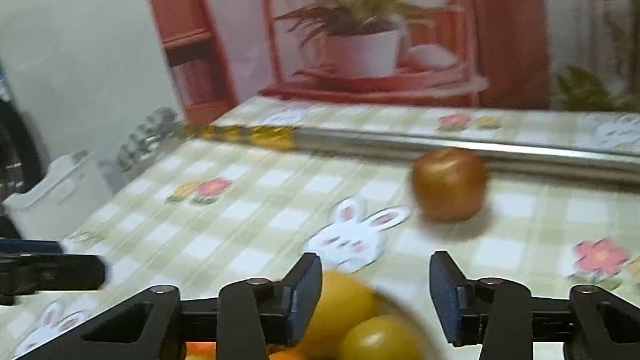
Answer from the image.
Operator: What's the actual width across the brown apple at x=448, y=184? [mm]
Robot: around 63 mm
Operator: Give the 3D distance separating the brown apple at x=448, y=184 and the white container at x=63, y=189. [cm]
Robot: around 118.0 cm
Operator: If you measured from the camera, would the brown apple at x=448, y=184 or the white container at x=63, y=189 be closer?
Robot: the brown apple
